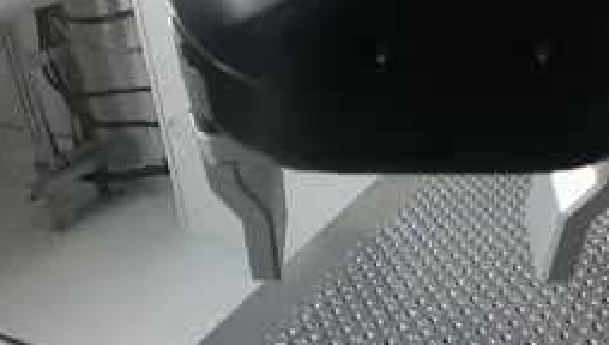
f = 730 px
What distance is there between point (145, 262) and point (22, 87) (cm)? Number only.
64.6

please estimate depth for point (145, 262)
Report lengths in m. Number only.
2.095

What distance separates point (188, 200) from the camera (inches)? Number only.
82.9

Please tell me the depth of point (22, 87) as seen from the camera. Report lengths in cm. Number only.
224.9

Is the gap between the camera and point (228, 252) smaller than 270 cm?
Yes

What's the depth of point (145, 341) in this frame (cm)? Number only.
175.7

